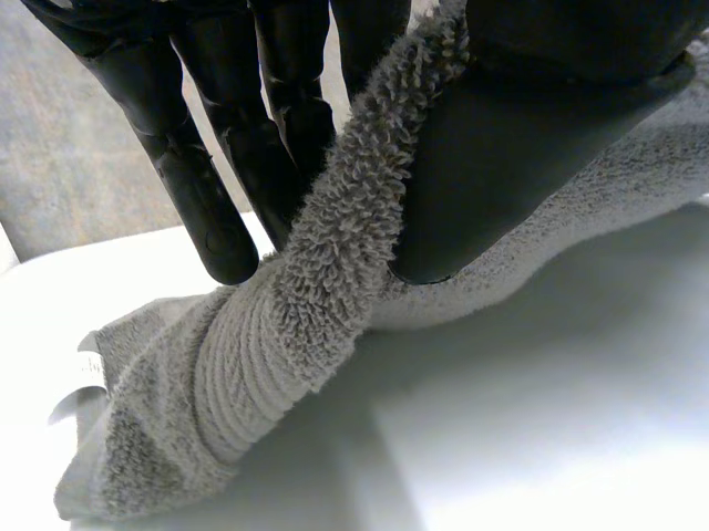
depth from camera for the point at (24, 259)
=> 63.7 centimetres
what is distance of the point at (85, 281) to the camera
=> 50.8 centimetres
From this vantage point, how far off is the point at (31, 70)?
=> 56.9 centimetres
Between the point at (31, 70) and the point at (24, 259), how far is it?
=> 26.5 centimetres
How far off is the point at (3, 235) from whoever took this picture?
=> 60.8 centimetres
